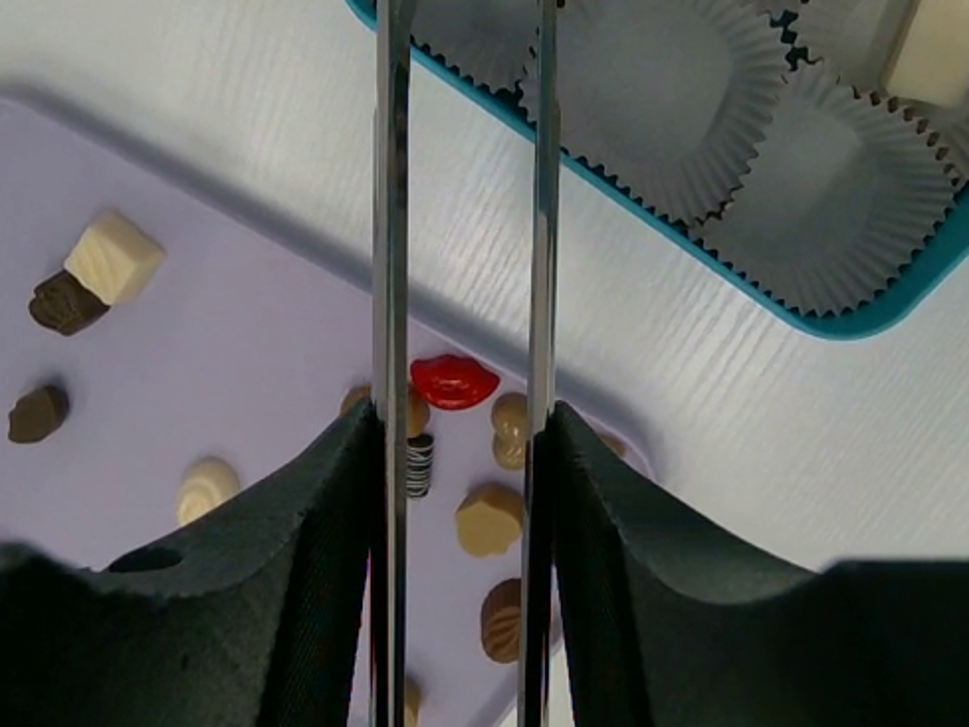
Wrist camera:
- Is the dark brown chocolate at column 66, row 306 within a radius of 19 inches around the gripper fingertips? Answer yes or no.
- Yes
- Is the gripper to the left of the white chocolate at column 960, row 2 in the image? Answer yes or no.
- Yes
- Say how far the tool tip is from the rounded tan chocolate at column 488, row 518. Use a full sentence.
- The rounded tan chocolate at column 488, row 518 lies roughly 15.7 centimeters from the fingertips.
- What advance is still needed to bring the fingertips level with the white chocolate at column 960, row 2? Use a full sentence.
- Looking down the gripper's axis, the fingertips are behind the white chocolate at column 960, row 2 by 11.9 centimeters.
